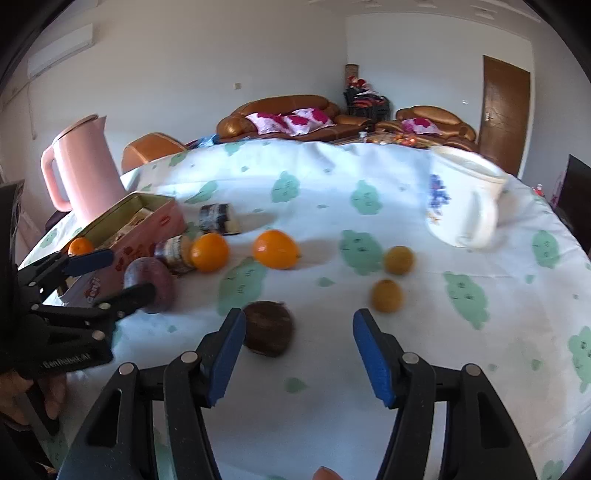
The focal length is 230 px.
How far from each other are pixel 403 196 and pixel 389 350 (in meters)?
0.272

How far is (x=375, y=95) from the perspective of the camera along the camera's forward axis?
3024mm

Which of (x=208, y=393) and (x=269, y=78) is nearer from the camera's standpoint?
(x=208, y=393)

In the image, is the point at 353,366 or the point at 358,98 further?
the point at 358,98

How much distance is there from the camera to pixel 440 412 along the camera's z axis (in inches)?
3.87

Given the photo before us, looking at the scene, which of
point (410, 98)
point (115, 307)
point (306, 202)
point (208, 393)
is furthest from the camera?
point (410, 98)

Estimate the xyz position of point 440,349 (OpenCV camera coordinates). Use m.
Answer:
(0.106, 0.071, 0.133)

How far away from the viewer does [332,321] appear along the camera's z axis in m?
0.165

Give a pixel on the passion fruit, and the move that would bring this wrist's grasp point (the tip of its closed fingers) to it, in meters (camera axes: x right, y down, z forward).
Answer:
(269,328), offset (-0.020, 0.011, 0.011)

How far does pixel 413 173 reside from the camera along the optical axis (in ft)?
0.960

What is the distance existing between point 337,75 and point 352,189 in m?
4.364

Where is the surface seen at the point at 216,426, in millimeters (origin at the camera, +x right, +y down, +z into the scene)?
(-52, 109, 106)

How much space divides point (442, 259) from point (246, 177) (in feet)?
1.039

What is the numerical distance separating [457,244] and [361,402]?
0.670 feet

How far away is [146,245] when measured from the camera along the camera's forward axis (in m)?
0.228

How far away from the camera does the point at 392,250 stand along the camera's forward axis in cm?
19.4

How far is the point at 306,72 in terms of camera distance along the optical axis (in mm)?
2769

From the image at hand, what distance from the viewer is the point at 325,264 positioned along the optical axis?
8.33 inches
